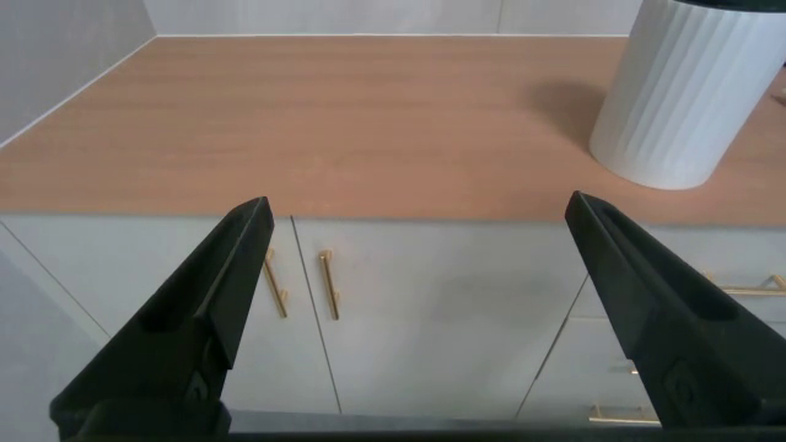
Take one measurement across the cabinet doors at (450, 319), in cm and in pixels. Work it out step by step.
Actual span ≈ 39.3 cm
Endpoints: (319, 318), (562, 321)
Span in pixels = √((562 − 319)² + (321 − 318)²) = 243 px
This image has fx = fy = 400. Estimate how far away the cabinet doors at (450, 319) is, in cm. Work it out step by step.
Distance = focal length × actual span ÷ span in pixels = 400 × 39.3 ÷ 243 = 64.7 cm
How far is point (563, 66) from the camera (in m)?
0.762
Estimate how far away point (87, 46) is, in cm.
70.6
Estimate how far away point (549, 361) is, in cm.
75.0
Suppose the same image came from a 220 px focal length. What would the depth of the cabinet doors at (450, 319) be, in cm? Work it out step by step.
Distance = focal length × actual span ÷ span in pixels = 220 × 39.3 ÷ 243 = 35.6 cm
